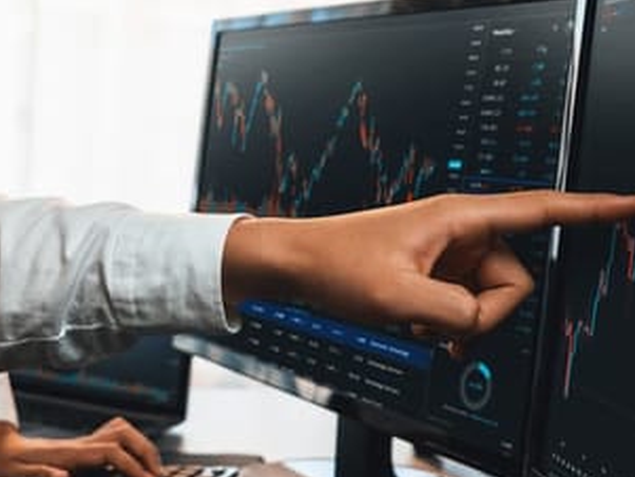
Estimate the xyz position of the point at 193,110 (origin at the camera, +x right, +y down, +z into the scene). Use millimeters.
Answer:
(-219, -224, 2275)

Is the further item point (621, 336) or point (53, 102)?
point (53, 102)

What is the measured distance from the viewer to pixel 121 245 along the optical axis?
2.88ft

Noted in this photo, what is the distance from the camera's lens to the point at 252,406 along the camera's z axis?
61.8 inches

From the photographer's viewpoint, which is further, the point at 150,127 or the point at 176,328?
the point at 150,127

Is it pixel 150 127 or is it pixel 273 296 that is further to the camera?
pixel 150 127

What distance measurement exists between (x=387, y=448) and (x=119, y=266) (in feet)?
1.08

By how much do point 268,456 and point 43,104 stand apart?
1096mm

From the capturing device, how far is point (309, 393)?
108cm

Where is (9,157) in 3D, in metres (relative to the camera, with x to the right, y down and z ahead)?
(-0.52, -0.14, 2.18)

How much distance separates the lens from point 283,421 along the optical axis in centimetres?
150

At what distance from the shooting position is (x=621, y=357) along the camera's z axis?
0.74 m

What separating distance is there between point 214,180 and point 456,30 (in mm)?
367

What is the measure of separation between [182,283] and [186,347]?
17.6 inches

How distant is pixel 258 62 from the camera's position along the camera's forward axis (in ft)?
4.00

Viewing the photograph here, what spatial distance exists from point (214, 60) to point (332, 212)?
0.97 ft

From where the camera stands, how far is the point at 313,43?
1.14 m

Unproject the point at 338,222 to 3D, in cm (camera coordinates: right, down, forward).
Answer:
(1, -1, 80)

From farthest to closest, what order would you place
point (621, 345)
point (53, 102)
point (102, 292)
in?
1. point (53, 102)
2. point (102, 292)
3. point (621, 345)

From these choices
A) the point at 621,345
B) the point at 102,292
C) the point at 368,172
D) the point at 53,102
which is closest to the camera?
the point at 621,345

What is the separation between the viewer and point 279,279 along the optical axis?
827mm

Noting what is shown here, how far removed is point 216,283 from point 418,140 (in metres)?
0.23

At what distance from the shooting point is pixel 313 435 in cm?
142
